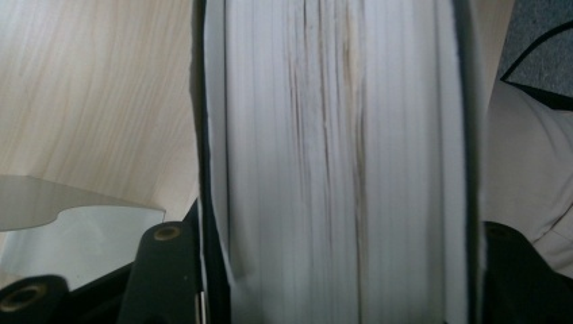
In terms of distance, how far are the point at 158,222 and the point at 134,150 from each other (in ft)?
0.229

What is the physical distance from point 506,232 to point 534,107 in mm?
374

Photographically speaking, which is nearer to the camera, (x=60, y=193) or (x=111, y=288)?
(x=111, y=288)

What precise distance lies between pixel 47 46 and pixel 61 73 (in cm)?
3.2

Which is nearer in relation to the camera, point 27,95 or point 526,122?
point 27,95

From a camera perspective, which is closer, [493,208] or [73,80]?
[73,80]

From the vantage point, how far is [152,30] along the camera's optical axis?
28.1 cm

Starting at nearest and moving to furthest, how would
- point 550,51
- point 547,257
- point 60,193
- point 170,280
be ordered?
point 170,280 → point 60,193 → point 547,257 → point 550,51

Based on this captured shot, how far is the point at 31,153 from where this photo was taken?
0.895 feet

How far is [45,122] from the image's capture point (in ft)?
0.903

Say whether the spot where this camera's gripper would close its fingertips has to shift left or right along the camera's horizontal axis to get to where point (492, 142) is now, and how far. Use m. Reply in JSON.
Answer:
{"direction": "right", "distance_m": 0.224}

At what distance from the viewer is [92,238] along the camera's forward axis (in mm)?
262

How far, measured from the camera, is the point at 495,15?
10.52 inches

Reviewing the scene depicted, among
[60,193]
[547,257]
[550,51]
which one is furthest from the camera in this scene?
[550,51]

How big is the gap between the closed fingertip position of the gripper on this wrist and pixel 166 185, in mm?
192

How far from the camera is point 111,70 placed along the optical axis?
27.8cm

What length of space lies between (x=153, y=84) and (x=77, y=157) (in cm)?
9.7

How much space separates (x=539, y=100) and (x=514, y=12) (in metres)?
0.861

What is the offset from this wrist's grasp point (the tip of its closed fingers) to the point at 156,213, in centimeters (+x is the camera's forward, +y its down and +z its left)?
(14.7, 3.9, 12.6)

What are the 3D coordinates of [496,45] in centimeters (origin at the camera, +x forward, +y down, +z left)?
(26.5, -10.7, -19.1)

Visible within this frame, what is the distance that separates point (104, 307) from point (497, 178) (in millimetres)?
382

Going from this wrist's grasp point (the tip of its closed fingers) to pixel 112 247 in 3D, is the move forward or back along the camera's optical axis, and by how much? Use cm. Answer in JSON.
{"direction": "forward", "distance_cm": 14.6}

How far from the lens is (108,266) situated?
10.18 inches

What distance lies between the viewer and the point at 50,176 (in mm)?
270

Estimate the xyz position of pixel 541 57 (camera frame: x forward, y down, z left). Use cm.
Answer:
(100.0, -36.1, -87.3)

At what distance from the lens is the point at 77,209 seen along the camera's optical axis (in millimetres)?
265

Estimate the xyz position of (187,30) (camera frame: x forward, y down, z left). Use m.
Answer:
(0.280, -0.127, 0.096)
